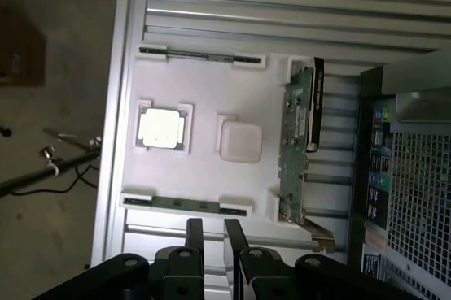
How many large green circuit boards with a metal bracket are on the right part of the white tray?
One
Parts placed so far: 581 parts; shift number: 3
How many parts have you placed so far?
581 parts
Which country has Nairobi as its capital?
Kenya
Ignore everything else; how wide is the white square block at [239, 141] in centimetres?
3
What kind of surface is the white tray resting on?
A ridged, silvery metal surface
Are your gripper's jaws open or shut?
Slightly open
